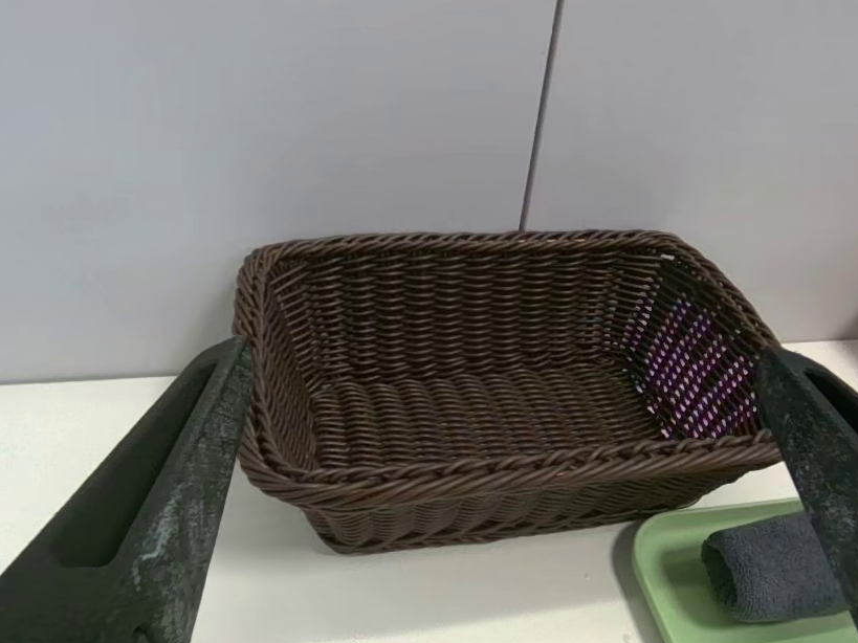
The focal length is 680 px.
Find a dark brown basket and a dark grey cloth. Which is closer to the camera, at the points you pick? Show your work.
Dark brown basket: pixel (505, 373), depth ≈ 48.3 cm
Dark grey cloth: pixel (774, 584), depth ≈ 32.9 cm
Compare the depths: 32.9 < 48.3
Answer: dark grey cloth
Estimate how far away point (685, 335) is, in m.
0.44
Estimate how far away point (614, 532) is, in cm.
39.9
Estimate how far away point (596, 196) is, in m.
0.44
